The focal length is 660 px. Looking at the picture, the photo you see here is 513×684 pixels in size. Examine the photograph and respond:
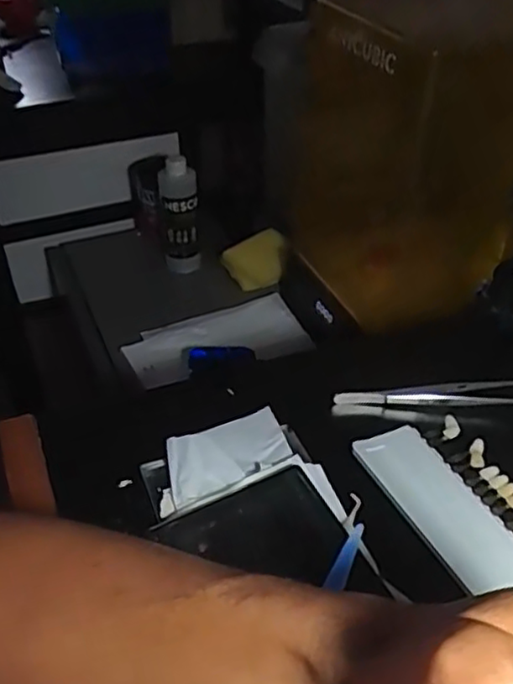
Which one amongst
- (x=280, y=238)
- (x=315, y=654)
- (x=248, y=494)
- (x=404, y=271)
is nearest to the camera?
(x=315, y=654)

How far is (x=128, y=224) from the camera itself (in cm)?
112.2

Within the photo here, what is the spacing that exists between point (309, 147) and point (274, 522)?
78.2 centimetres

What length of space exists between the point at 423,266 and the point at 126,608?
1.959ft

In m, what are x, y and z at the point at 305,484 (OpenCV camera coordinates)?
(0.028, 0.082, 0.375)

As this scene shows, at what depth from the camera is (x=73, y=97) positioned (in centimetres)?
97.8

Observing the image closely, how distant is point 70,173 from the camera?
3.436 ft

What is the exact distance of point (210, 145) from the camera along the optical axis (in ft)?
3.360

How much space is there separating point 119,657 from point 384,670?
0.103 metres

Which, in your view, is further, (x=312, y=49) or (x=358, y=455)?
(x=312, y=49)

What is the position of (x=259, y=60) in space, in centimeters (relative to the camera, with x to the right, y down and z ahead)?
(0.3, -35.8, 87.7)

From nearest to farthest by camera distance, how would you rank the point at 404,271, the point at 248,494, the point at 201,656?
the point at 201,656, the point at 248,494, the point at 404,271

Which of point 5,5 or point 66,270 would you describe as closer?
point 66,270

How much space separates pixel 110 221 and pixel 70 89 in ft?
0.718

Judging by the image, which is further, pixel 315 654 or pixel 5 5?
pixel 5 5

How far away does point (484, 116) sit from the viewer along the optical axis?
0.964m

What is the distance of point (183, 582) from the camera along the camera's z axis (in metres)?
0.242

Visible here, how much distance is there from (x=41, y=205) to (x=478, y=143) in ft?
2.168

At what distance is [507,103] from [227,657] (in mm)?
900

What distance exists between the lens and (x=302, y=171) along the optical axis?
3.469ft

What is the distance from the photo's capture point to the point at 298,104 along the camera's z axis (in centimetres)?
94.6

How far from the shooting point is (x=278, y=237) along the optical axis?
0.950m

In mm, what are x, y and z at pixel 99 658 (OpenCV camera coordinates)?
(-60, 120, 244)
